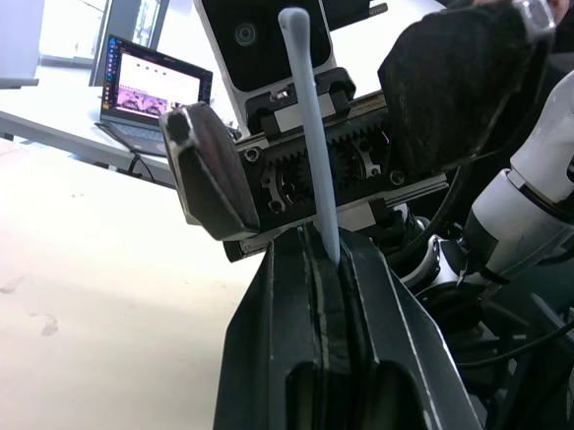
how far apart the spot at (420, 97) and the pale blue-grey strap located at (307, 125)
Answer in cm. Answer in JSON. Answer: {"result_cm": 3.0}
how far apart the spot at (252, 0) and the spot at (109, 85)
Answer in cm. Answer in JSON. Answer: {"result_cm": 95.3}
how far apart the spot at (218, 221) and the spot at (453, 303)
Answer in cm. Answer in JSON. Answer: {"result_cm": 26.9}
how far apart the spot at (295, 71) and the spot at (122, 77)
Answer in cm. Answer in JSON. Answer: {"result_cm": 103.8}
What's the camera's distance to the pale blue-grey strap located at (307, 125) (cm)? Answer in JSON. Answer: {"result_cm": 7.3}
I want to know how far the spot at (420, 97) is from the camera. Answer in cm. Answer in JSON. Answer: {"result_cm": 8.5}
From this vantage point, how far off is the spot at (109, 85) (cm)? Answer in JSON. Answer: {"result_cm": 95.3}
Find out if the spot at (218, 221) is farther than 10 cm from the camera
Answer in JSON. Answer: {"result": false}
